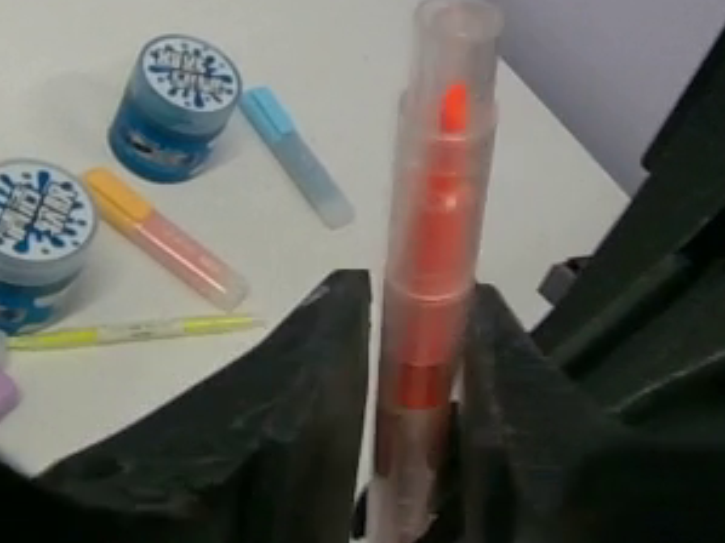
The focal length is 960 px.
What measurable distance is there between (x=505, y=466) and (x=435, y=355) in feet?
0.136

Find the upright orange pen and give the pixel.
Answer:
(432,183)

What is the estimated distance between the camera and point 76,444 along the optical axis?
0.498 m

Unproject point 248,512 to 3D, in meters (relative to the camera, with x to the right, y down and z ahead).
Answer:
(-0.007, 0.015, 0.062)

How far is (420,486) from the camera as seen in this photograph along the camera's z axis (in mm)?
142

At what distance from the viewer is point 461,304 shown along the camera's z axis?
0.113 m

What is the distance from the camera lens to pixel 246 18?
0.731m

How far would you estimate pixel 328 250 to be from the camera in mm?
641

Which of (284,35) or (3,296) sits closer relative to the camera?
(3,296)

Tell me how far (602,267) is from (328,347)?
7.1cm

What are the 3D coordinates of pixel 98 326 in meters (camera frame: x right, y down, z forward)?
(-0.143, 0.029, 0.537)

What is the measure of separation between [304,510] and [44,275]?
1.365ft

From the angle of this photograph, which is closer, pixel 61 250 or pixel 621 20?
pixel 61 250

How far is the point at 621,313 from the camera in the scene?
16.0 cm

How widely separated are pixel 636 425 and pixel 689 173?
0.153ft

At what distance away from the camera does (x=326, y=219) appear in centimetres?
65.2

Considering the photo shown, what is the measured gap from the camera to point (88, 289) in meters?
0.547

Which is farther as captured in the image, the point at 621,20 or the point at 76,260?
the point at 621,20
